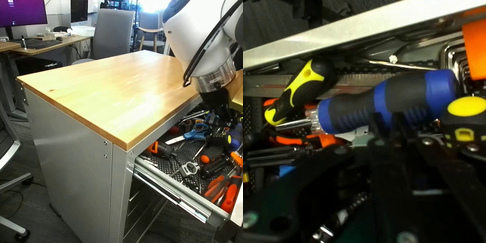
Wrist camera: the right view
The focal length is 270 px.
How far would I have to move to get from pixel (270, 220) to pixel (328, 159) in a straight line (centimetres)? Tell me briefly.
3.8 centimetres
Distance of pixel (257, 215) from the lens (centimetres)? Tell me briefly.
7.8 centimetres, roughly.
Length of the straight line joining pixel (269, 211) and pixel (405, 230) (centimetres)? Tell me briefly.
It's about 4.1 centimetres.
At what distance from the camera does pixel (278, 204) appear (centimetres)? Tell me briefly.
8.3 centimetres, roughly.
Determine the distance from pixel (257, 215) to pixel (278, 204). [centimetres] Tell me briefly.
It comes to 0.7 centimetres.
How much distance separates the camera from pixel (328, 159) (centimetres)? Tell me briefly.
I'd estimate 11.0 centimetres.
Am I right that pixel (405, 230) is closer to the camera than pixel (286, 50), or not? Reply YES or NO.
YES.
